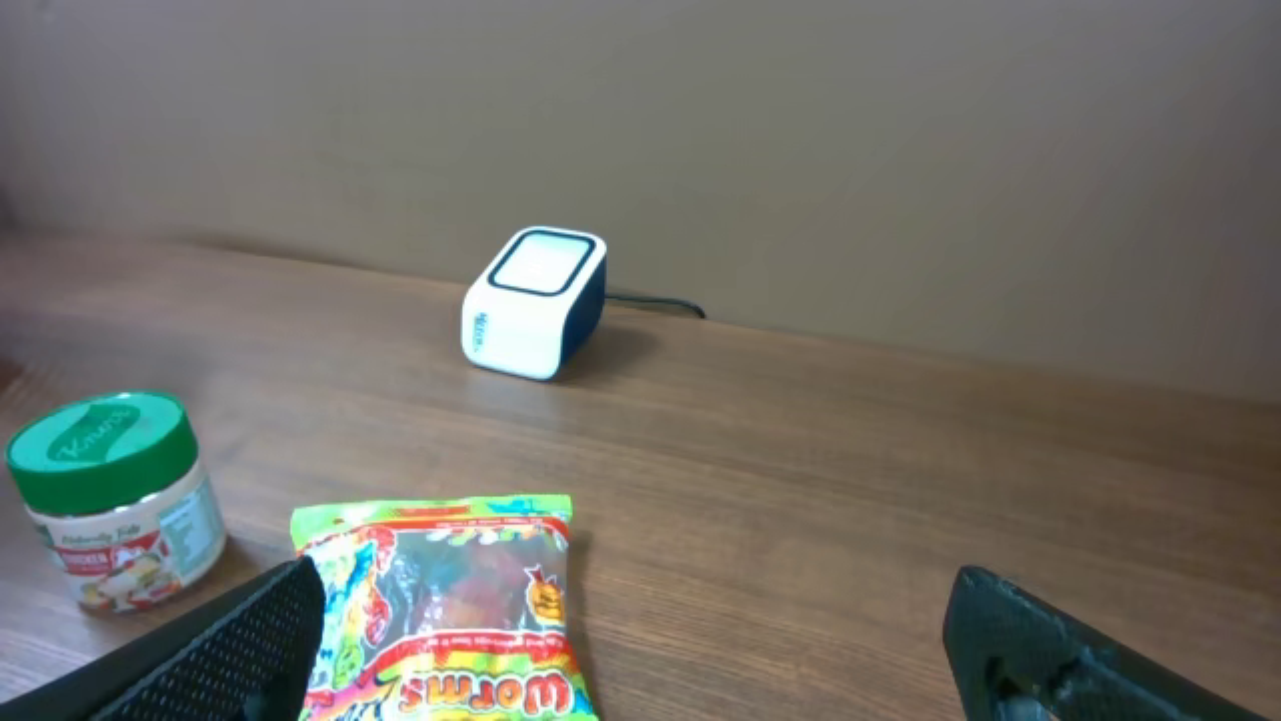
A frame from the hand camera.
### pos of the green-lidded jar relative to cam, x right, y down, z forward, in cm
[-22.3, 4.3, 27.0]

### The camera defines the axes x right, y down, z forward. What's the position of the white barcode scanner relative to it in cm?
[-7.7, -4.7, 50.3]

